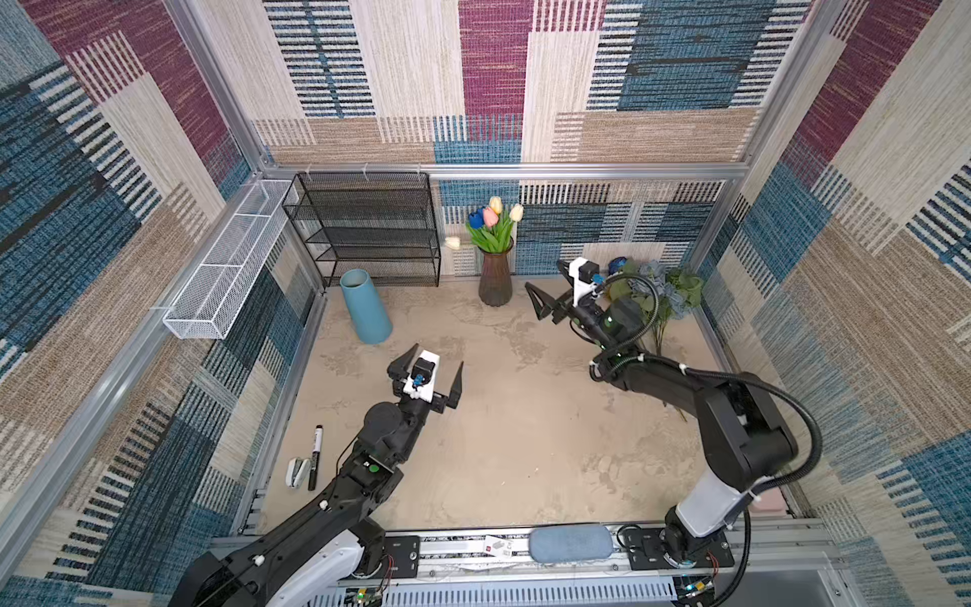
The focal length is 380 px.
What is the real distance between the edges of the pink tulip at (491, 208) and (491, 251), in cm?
11.6
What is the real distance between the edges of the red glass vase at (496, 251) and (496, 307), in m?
0.183
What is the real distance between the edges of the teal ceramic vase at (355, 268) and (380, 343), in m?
0.233
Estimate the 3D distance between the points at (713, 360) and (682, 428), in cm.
25.0
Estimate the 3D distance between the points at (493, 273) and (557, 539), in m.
0.651
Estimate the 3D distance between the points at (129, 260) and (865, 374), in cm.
125.7
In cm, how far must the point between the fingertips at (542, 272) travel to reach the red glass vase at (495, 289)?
33.8
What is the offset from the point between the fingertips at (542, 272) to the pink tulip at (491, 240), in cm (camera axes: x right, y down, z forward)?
-10.7, -10.5, 18.0
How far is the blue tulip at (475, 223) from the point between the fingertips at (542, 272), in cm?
24.9
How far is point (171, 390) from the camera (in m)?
0.681
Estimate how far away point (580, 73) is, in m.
0.817
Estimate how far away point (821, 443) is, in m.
0.439
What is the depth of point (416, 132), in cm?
90.6
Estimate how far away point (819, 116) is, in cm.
77.5
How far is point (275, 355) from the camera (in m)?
1.011
